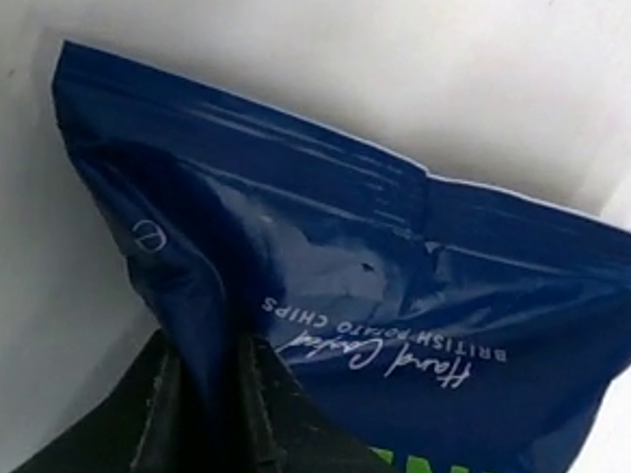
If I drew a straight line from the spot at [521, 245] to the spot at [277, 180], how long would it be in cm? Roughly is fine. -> 5
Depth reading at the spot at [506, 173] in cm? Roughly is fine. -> 19
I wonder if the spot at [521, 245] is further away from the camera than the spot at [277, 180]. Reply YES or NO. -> YES
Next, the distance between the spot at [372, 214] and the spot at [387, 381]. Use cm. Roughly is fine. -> 3
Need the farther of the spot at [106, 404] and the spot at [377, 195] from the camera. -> spot at [377, 195]
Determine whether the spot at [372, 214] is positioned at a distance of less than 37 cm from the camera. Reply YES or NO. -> YES
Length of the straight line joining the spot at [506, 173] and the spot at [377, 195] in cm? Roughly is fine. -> 5
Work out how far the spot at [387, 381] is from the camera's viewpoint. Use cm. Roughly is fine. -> 16
